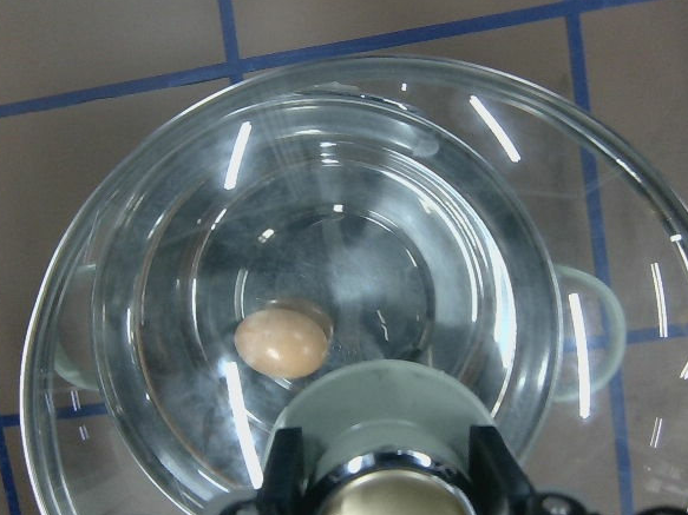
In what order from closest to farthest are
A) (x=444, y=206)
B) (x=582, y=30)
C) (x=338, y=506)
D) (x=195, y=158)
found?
(x=338, y=506), (x=195, y=158), (x=444, y=206), (x=582, y=30)

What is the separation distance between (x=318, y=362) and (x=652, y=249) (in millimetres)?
268

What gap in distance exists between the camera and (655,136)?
0.397 metres

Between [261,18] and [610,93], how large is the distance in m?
0.263

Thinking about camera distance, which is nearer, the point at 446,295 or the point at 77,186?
the point at 446,295

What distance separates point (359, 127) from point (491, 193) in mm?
70

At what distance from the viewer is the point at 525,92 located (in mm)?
203

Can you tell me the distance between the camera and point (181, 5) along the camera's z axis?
409 mm

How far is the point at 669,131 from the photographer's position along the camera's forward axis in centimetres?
39.6

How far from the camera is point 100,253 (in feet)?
0.690

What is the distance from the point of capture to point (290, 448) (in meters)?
0.143

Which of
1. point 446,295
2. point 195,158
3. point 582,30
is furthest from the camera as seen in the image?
point 582,30

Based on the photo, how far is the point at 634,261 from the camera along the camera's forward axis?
15.78 inches

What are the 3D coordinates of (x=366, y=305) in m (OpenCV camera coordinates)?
(0.012, 0.027, 0.299)

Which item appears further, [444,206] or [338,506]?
[444,206]

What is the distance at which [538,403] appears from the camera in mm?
265

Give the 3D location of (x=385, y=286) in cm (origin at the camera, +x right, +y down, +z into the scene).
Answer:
(2.3, 1.6, 29.8)

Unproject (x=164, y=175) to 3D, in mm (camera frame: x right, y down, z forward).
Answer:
(-70, -32, 213)

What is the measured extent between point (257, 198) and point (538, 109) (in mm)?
131

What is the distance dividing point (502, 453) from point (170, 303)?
0.175m

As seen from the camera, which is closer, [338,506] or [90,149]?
[338,506]

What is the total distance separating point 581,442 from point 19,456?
0.455 meters

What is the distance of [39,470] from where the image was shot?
0.644ft
